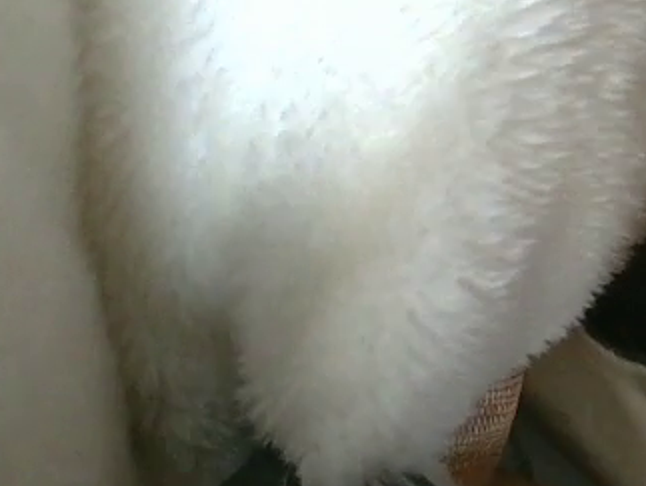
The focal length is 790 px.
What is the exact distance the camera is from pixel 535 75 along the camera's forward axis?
0.101 meters

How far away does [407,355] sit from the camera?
101 mm

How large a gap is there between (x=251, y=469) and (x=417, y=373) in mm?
26

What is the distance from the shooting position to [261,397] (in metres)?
0.110

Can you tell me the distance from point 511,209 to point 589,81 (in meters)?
0.020

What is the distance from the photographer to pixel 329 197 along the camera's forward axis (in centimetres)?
10.8

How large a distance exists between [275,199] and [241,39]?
22 millimetres

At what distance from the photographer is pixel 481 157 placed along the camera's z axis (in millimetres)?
101

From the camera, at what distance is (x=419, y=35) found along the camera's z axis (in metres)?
0.103

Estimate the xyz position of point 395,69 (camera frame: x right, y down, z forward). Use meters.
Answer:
(0.009, -0.022, 0.104)

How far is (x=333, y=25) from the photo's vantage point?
106 millimetres

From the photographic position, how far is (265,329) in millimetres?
111

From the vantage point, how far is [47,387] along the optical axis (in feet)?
0.348

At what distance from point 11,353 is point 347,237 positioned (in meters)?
0.047

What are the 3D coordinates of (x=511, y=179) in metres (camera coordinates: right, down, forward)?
(0.024, -0.008, 0.101)

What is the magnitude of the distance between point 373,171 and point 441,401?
0.105ft

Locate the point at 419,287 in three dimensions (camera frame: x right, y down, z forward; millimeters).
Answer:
(12, 6, 101)
